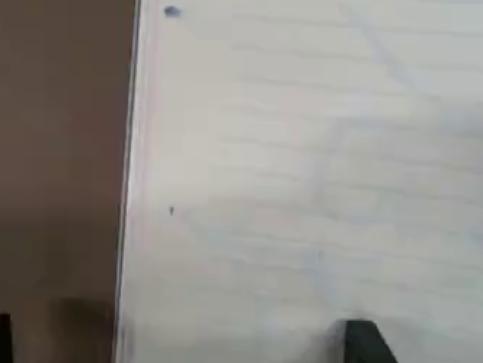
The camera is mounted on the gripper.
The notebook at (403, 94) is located 8.6 cm from the end effector's fingertips.
